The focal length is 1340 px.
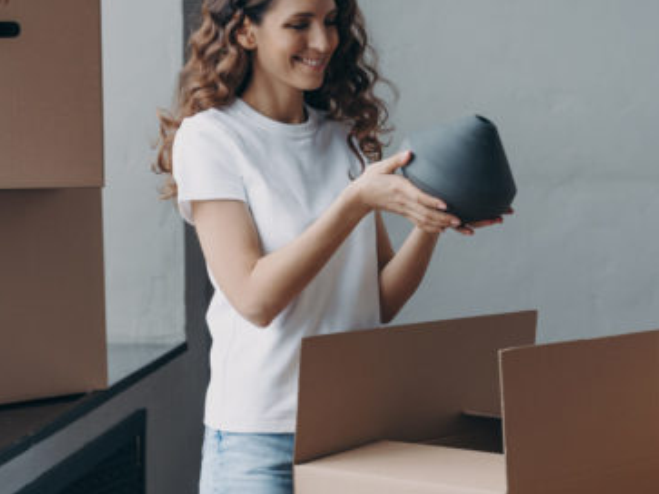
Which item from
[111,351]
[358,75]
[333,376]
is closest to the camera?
[333,376]

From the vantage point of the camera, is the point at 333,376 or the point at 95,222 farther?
the point at 95,222

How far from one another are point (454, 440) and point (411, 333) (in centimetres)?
17

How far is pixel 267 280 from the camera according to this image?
64.4 inches

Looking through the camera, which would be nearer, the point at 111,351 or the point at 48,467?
the point at 48,467

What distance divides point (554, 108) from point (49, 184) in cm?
138

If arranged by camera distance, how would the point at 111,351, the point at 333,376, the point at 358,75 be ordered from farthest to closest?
the point at 111,351
the point at 358,75
the point at 333,376

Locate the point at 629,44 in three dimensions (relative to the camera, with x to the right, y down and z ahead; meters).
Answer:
(0.64, -0.43, 2.92)

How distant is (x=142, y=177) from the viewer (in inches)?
106

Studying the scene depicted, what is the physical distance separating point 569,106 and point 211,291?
34.6 inches

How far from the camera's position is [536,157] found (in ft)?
9.67

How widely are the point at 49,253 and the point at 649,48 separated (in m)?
1.51

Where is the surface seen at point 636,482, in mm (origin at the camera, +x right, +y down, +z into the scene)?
(328, 251, 1429)

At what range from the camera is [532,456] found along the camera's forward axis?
4.37 feet

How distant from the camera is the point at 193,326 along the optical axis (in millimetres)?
2800

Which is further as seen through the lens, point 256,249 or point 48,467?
point 48,467

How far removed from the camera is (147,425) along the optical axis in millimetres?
2531

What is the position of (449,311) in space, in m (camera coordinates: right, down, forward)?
(0.27, 0.14, 2.99)

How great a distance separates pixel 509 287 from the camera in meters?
2.98

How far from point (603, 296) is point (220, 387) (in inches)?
56.1

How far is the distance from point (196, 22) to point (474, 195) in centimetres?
129

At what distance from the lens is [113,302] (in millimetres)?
2733

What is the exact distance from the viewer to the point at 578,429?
4.49ft
